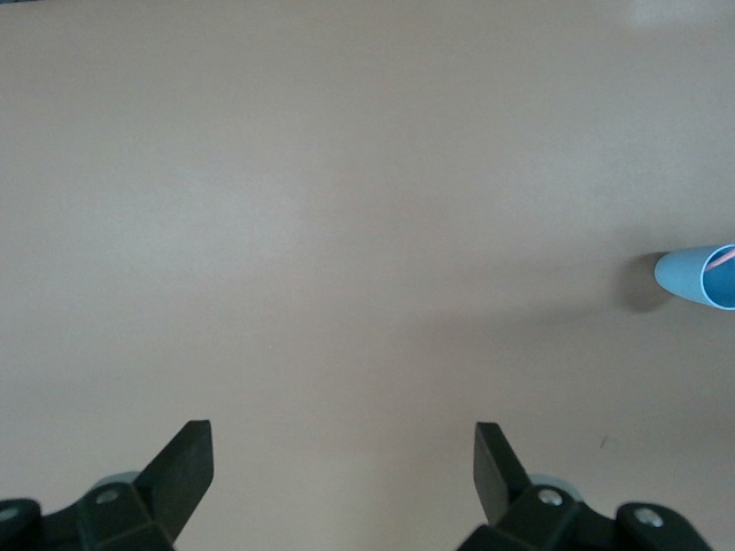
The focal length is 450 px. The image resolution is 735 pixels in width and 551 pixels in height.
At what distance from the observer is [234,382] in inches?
24.53

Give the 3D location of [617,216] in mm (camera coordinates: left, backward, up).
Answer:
(-341, -612, 89)

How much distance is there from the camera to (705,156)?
60.7 centimetres

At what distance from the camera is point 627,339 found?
2.059 feet

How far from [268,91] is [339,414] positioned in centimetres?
45.4

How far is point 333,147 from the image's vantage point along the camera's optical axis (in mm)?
598

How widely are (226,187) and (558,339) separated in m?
0.51

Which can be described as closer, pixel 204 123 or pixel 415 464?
pixel 204 123

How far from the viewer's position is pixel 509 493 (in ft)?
0.37

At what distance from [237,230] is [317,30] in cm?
28.5

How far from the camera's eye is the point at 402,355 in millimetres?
624

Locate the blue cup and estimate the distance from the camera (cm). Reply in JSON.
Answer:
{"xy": [699, 278], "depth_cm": 51.8}

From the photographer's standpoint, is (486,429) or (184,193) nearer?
(486,429)

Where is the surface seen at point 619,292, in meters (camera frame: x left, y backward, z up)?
(-0.349, -0.621, -0.016)

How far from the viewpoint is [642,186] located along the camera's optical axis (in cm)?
60.9

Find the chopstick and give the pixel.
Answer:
[721,258]

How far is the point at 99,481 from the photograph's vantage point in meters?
0.63

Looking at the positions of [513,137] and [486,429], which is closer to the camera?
[486,429]

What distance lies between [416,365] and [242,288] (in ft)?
0.86
